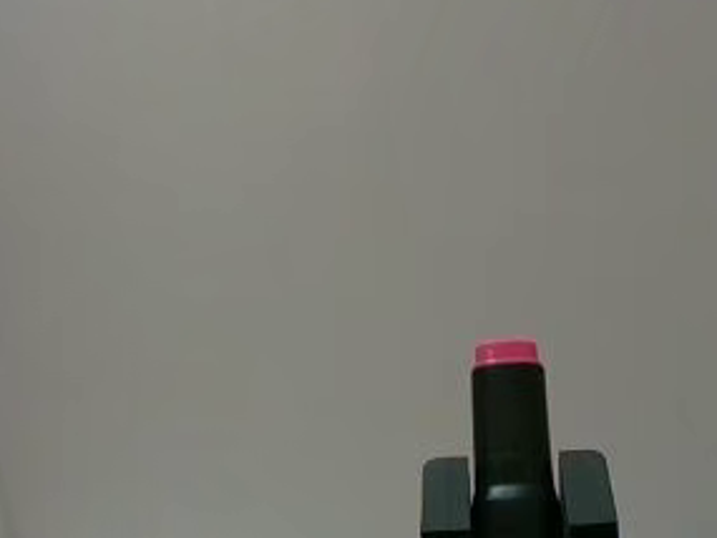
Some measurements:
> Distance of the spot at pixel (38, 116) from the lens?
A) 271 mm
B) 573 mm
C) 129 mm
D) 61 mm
B
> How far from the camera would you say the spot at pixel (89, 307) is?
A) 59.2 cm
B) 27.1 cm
A
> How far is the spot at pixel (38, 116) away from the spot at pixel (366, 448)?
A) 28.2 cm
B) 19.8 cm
A
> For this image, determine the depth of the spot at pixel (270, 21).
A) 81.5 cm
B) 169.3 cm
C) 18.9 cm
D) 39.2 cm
D
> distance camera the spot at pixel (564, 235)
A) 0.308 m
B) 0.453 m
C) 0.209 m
A
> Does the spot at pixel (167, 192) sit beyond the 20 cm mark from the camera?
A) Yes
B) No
A
